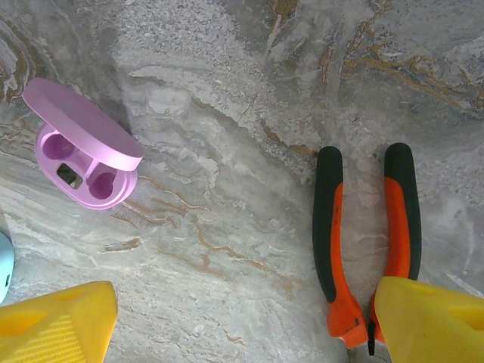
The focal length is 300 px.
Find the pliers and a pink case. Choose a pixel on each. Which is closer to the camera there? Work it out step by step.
Pliers: at (345, 319), depth: about 15.5 cm
Pink case: at (72, 128), depth: about 12.1 cm
Comparison: 12.1 < 15.5
Closer: pink case
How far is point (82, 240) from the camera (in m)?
0.18
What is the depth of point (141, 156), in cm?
14.5
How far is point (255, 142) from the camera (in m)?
0.17
